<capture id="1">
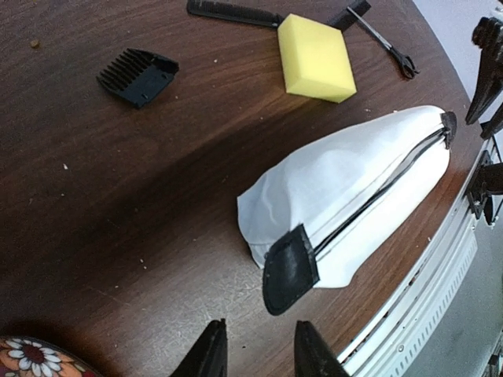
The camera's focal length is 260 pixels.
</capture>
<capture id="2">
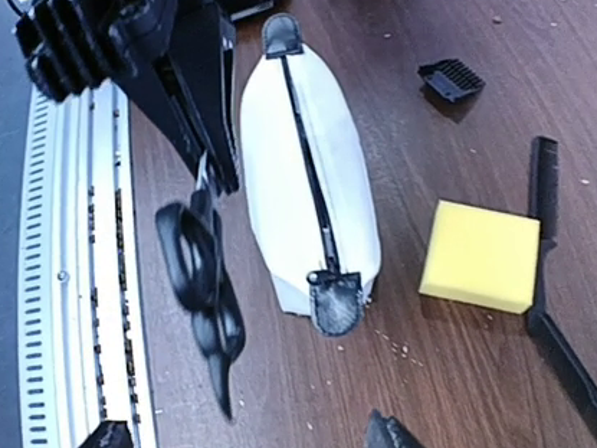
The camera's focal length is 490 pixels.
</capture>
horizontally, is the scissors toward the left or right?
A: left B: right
A

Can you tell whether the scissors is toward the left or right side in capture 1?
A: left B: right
B

